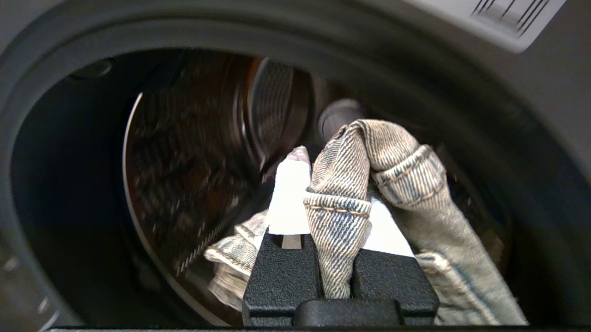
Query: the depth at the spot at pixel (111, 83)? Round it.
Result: About 27 cm.
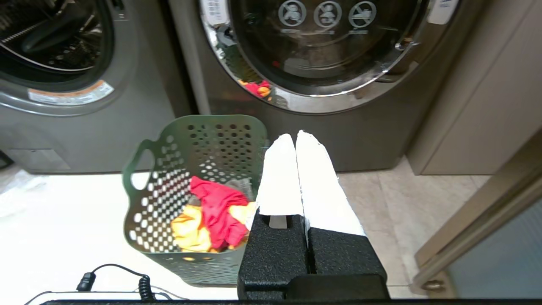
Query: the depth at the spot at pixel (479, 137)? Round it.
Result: About 84 cm.
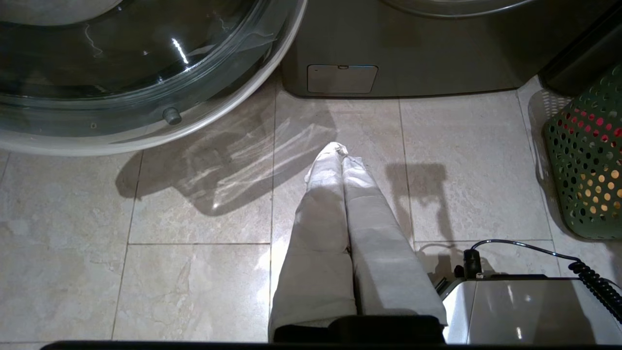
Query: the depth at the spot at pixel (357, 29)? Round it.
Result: About 62 cm.
